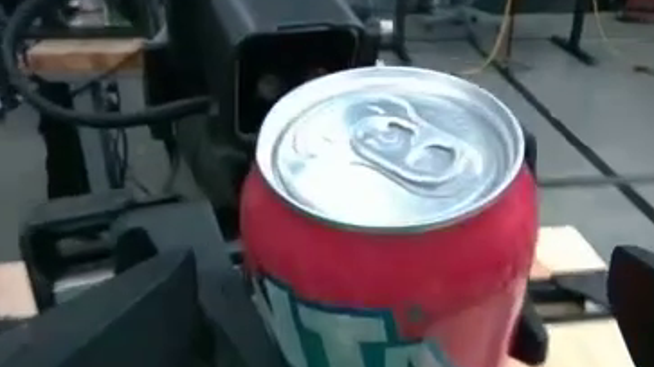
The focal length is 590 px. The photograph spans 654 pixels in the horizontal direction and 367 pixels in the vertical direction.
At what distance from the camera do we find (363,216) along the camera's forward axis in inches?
4.07

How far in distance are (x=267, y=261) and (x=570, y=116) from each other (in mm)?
3368

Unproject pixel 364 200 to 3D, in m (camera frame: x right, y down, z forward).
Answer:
(0.007, 0.003, 0.107)

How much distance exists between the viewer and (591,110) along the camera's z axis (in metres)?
3.255

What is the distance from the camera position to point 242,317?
14.9 centimetres

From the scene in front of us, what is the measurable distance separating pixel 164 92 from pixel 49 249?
0.122m

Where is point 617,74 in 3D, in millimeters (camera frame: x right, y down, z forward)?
(1955, -735, 3815)

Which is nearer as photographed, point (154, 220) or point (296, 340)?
point (296, 340)

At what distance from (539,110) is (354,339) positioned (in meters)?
3.401

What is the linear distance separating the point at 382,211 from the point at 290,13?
0.110 m

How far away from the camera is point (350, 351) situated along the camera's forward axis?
4.44 inches

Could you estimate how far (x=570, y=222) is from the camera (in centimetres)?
220.3

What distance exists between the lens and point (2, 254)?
2175mm

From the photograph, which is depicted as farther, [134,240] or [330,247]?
[134,240]

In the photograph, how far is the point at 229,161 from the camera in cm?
21.1

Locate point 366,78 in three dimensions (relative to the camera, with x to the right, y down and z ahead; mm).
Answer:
(9, -24, 132)

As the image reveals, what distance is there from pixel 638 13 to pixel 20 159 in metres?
4.534

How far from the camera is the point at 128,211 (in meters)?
0.176

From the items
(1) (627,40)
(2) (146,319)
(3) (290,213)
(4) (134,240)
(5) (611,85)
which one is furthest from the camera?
(1) (627,40)

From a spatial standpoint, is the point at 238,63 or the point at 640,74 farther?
the point at 640,74

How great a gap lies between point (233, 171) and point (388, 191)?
0.111m

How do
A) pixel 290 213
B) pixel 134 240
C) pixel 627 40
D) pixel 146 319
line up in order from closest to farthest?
pixel 146 319 < pixel 290 213 < pixel 134 240 < pixel 627 40

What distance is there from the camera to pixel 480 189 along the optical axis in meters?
0.106
